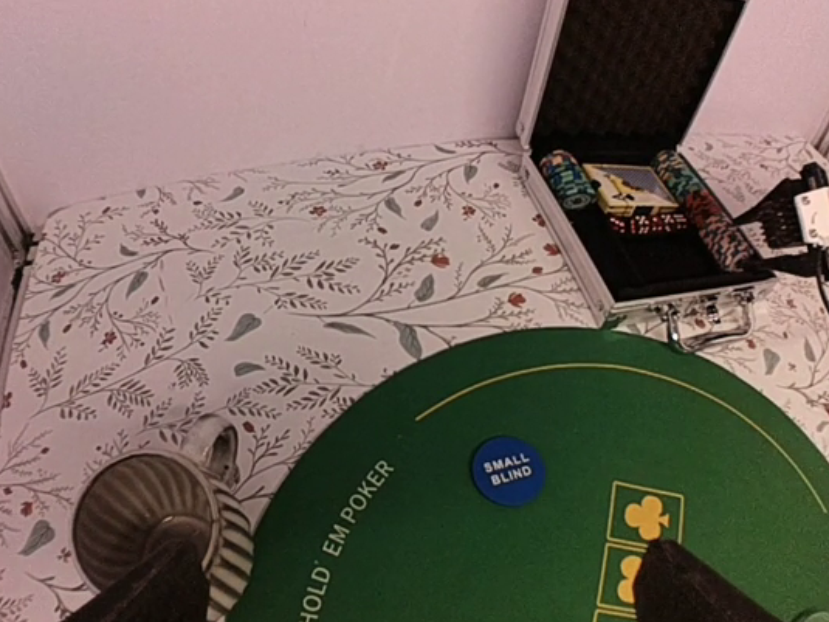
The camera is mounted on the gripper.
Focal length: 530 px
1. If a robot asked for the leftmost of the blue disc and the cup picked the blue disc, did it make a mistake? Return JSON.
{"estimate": "yes"}
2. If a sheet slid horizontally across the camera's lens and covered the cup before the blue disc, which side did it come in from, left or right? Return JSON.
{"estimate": "left"}
